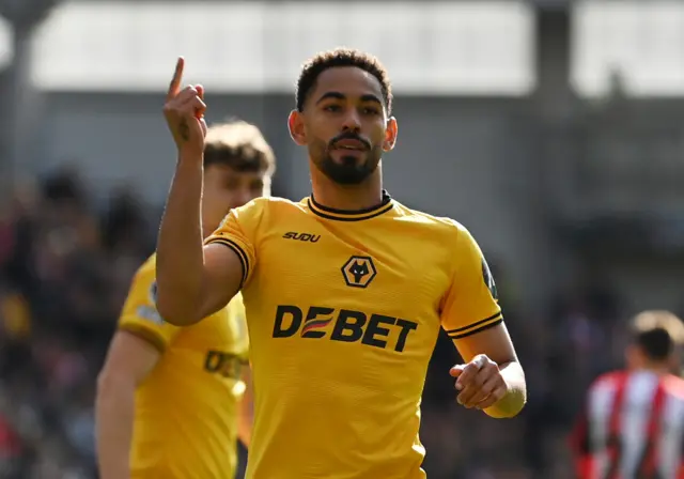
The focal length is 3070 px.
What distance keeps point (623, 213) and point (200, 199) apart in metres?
39.1

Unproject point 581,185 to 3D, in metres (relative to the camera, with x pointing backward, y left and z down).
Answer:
(-46.56, -3.64, -0.82)

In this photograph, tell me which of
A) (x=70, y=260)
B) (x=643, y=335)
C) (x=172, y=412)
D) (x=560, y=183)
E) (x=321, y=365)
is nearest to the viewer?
(x=321, y=365)

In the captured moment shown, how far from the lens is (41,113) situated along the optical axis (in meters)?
46.7

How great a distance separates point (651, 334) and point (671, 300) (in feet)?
96.6

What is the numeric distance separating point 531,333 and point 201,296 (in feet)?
97.5

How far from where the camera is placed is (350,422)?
27.0 feet

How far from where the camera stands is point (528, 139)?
46344mm

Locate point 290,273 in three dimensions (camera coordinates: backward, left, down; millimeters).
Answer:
(-8383, 141, 92)

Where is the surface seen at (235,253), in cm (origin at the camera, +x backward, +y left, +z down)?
(-829, 29, 4)

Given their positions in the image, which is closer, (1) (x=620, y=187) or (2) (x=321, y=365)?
(2) (x=321, y=365)

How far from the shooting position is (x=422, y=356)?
852 centimetres

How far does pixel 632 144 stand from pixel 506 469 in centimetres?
1387

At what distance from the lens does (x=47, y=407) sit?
1188 inches

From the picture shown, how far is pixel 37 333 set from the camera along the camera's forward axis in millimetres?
32125

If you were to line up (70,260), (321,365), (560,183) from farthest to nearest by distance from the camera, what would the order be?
1. (560,183)
2. (70,260)
3. (321,365)

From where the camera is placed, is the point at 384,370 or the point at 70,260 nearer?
the point at 384,370

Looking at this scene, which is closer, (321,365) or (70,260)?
(321,365)

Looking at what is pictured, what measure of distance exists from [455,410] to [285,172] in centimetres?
1090

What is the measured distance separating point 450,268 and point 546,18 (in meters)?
39.8

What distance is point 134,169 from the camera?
47.4m

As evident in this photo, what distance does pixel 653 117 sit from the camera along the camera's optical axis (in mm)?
46875

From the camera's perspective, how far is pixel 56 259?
32.7m
